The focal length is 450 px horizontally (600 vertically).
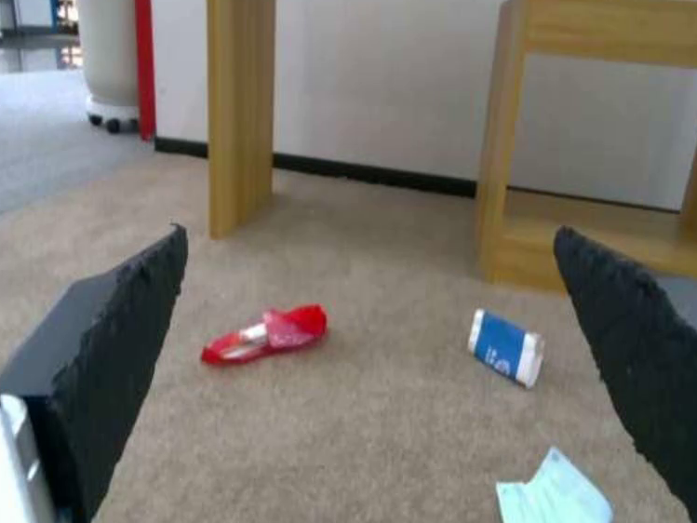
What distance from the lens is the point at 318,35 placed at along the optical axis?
1630 millimetres

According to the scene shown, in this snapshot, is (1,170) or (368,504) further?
(1,170)

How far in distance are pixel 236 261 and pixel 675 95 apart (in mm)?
1453

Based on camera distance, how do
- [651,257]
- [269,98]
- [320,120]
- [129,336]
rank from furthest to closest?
[320,120] > [269,98] > [651,257] > [129,336]

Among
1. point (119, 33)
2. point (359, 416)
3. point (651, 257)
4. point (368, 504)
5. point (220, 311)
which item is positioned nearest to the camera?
point (368, 504)

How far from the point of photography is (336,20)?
1609 millimetres

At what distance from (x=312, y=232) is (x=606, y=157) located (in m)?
1.05

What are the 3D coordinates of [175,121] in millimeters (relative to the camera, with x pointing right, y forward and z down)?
(-698, 1783, -422)

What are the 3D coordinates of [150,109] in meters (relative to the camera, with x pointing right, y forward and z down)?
(-0.879, 1.956, -0.504)

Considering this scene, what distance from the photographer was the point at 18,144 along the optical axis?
1724 millimetres

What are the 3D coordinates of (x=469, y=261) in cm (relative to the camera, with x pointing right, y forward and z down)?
(30.7, 116.9, 0.1)

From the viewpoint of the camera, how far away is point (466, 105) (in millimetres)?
1603

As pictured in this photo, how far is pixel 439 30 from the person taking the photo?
1.56 m

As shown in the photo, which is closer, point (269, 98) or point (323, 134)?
point (269, 98)

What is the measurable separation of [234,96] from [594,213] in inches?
39.28

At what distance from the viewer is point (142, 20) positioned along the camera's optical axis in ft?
6.20

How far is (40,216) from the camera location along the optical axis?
1162mm

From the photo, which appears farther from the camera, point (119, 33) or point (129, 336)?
point (119, 33)

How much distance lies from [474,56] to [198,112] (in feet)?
3.43

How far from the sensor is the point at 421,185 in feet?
5.51

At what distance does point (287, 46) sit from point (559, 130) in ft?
3.26

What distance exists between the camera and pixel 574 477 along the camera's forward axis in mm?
551
